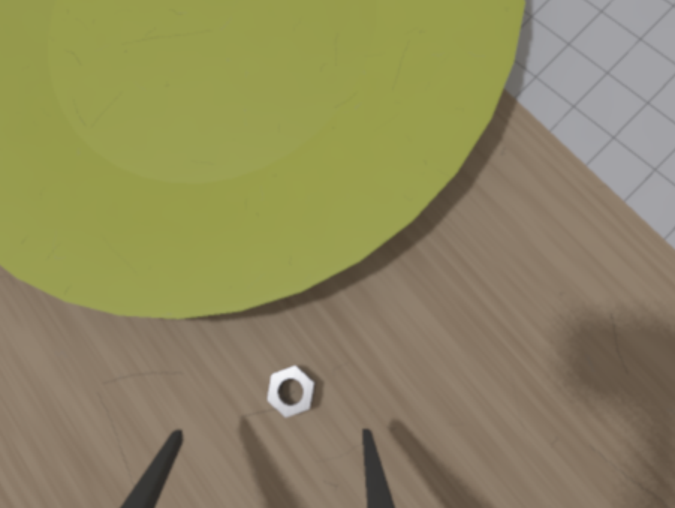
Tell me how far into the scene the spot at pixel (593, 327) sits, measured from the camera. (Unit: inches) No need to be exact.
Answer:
I'd say 7 inches.
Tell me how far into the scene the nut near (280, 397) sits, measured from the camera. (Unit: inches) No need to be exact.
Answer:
I'd say 7 inches.
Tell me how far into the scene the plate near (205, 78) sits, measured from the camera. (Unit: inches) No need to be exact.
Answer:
I'd say 8 inches.
